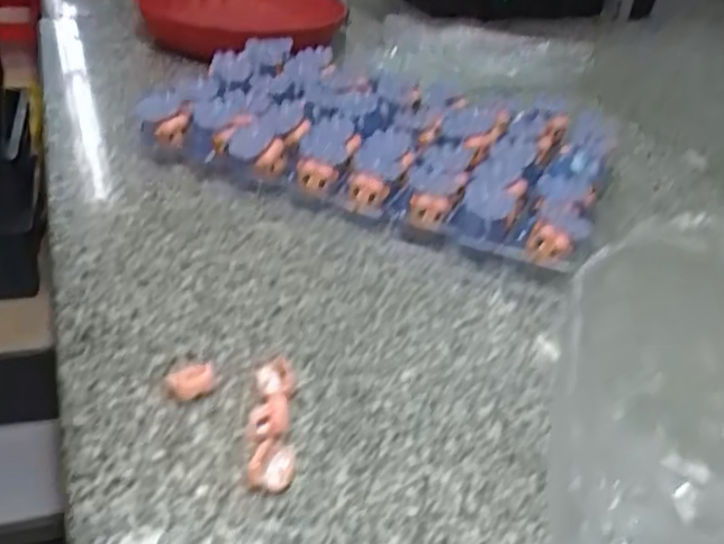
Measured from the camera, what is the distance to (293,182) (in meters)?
0.595

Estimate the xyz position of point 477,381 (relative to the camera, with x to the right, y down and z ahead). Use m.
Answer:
(0.069, 0.066, 0.457)

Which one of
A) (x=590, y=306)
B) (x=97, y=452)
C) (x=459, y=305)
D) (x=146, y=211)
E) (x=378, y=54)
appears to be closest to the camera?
(x=590, y=306)

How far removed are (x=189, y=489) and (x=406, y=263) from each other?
249mm

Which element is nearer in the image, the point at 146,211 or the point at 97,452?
the point at 97,452

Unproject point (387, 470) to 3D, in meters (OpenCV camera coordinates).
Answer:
(0.013, 0.102, 0.393)

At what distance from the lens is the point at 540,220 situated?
0.545m

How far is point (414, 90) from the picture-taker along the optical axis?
29.39 inches

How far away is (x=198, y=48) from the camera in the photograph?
86.9 centimetres

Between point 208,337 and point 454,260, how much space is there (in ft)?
0.638

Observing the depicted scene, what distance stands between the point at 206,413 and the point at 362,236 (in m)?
0.209

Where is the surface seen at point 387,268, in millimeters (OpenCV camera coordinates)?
(18, -3, 549)

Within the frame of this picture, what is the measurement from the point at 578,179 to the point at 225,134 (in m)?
0.283

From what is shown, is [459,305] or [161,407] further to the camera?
[459,305]

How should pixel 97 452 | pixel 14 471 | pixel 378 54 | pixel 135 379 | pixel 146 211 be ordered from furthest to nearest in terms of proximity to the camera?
1. pixel 14 471
2. pixel 378 54
3. pixel 146 211
4. pixel 135 379
5. pixel 97 452

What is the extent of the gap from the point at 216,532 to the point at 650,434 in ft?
0.690

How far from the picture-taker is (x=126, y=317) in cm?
47.1

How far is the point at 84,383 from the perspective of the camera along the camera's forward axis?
16.51 inches

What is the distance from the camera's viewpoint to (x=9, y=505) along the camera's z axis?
1371mm

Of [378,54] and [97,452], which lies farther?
[378,54]

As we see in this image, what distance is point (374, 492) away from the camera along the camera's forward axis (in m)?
0.380

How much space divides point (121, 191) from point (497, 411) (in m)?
0.360

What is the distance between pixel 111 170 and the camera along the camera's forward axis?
2.094 feet
